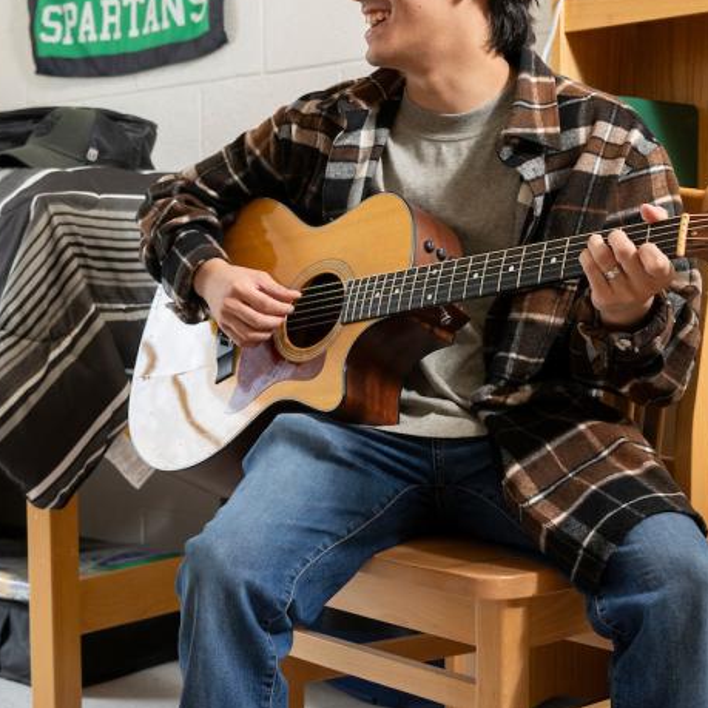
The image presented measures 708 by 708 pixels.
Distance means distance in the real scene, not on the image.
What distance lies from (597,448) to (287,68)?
5.05ft

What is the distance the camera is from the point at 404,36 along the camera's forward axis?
152 cm

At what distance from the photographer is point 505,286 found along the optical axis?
1.36m

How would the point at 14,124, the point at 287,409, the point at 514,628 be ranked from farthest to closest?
1. the point at 14,124
2. the point at 287,409
3. the point at 514,628

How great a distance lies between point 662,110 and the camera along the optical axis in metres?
2.09

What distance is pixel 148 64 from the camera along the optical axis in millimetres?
2984

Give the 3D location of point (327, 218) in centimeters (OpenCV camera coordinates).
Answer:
(-3, -15, 160)

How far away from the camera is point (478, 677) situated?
1349 millimetres

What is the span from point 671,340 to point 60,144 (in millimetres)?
1300

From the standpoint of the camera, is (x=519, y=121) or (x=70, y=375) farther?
(x=70, y=375)

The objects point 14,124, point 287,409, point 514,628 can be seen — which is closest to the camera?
point 514,628

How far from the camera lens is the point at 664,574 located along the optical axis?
1.26 meters

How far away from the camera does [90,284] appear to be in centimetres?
197

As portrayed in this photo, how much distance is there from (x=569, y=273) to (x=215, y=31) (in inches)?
67.2

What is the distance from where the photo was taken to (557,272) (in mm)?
1322

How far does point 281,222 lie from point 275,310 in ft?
0.42

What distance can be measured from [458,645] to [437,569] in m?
0.43

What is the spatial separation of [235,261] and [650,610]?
2.16 ft

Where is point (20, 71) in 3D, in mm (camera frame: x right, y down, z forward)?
(-787, -668, 3301)

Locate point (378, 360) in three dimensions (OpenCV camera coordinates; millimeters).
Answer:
(25, 7, 1505)

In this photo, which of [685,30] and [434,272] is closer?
[434,272]

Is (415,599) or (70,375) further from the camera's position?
(70,375)

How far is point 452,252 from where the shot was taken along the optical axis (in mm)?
1471
